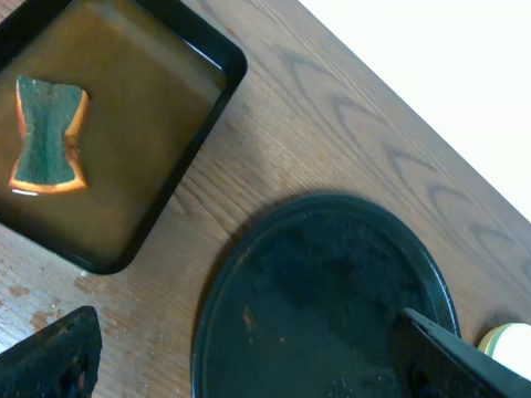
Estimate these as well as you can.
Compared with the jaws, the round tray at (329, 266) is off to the right.
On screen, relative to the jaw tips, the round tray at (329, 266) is higher.
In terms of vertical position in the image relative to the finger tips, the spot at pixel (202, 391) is further down.
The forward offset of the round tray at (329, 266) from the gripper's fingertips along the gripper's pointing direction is 10.6 inches.
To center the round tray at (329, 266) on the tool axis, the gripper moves 3.8 inches right and 7.1 inches down.
